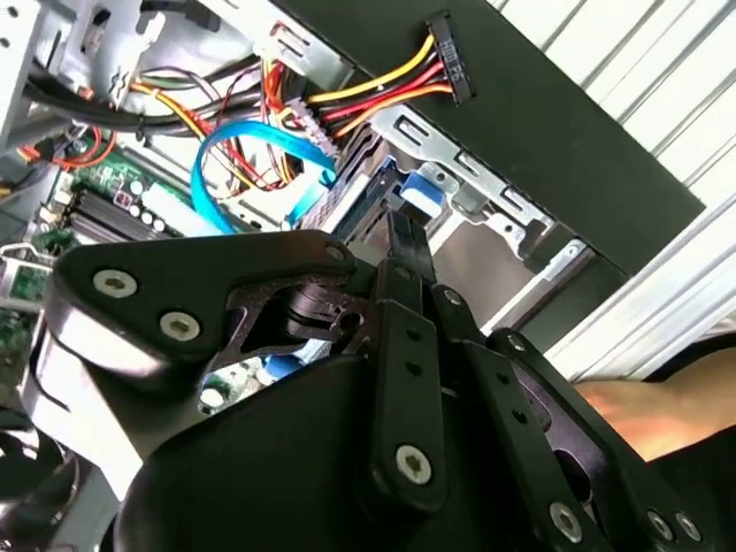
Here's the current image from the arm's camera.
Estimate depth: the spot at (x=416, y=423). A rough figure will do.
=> About 72 mm
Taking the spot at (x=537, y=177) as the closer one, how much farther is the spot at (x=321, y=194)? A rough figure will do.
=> About 93 mm
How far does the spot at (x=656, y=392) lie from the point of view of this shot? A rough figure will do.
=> About 424 mm
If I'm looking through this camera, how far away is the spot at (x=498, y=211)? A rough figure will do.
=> About 178 mm
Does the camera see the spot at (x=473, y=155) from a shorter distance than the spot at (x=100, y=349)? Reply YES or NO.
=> NO
